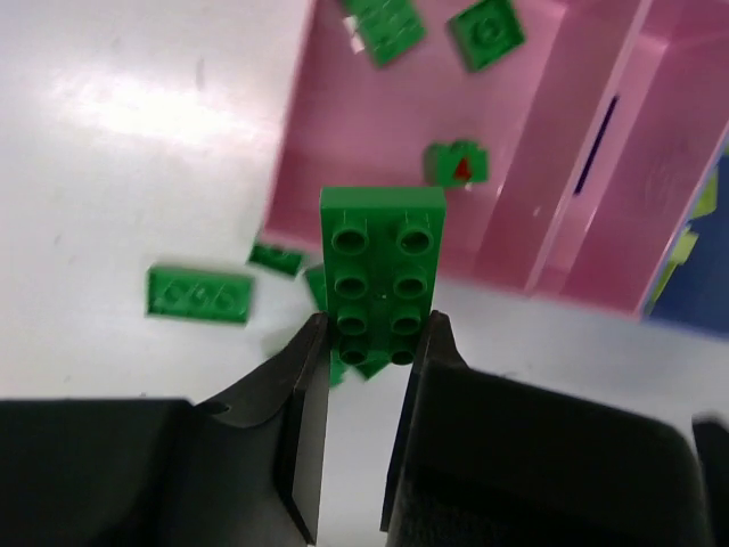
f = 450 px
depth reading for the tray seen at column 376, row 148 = 275 millimeters
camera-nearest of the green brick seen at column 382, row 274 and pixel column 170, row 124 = the green brick seen at column 382, row 274
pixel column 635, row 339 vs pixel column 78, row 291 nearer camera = pixel column 78, row 291
